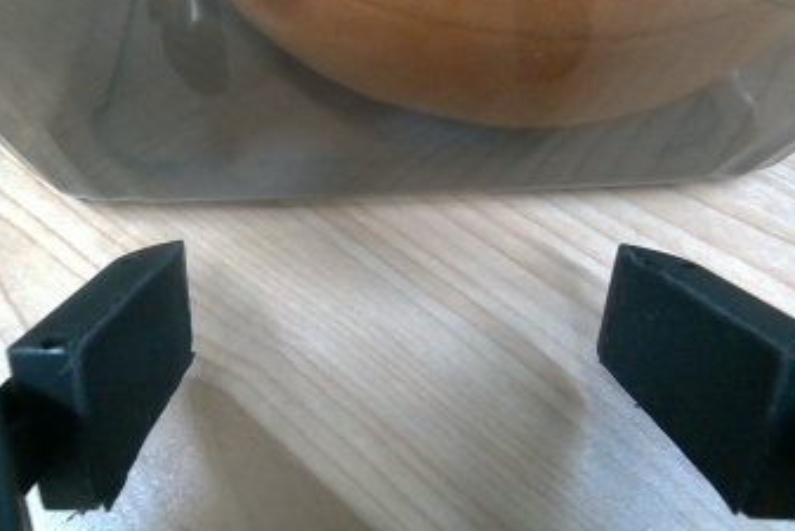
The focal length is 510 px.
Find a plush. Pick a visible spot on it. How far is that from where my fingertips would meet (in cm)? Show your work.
Where the fingertips would meet: pixel (384, 277), depth ~ 11.2 cm
Plush: pixel (541, 46), depth ~ 8.0 cm
Ahead = object depth - fingertip depth = 8.0 - 11.2 = -3.2 cm
Right of the fingertips ~ 2.2 cm
Down from the fingertips ~ -3.8 cm
Total distance = sqrt(ahead**2 + right**2 + down**2) = sqrt((-3.2)**2 + 2.2**2 + (-3.8)**2) = 5.4 cm
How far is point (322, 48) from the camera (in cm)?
8.1
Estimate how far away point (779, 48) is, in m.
0.08
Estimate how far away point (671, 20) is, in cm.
7.5
